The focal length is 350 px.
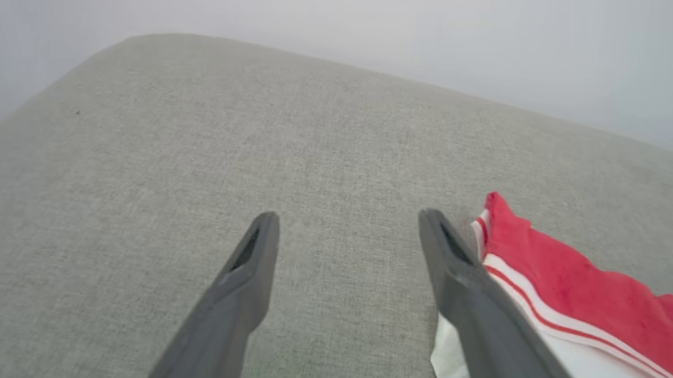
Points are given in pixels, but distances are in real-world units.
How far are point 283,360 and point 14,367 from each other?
0.390ft

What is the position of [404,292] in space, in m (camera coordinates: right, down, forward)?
(0.039, 0.059, 0.197)

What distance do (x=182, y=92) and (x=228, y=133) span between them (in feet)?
0.251

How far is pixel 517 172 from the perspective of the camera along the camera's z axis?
0.285 metres

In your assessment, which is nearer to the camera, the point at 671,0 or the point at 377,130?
the point at 377,130

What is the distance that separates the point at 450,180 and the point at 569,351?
138 millimetres

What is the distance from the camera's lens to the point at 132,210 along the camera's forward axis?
0.709 ft

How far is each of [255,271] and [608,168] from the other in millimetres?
367

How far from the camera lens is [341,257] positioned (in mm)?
207

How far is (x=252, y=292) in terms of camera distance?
0.081 metres

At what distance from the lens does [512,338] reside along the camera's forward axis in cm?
6.2

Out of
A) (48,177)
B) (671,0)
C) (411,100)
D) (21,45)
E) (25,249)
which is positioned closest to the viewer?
(25,249)

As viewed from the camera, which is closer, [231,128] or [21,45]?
[231,128]

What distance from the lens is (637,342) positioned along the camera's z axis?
17.1 cm

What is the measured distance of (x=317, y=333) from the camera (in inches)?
6.94

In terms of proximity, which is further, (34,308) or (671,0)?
(671,0)

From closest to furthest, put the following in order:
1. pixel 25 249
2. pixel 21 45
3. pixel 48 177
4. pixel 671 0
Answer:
1. pixel 25 249
2. pixel 48 177
3. pixel 671 0
4. pixel 21 45

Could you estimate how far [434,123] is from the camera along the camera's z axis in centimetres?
32.3

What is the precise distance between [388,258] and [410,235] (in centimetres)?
2.5

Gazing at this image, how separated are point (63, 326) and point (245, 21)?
0.475 m

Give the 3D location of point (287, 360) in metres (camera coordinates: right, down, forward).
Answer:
(-0.023, 0.083, 0.167)

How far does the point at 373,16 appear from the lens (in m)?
0.498

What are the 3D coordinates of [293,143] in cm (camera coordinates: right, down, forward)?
(-3.3, -3.5, 27.3)
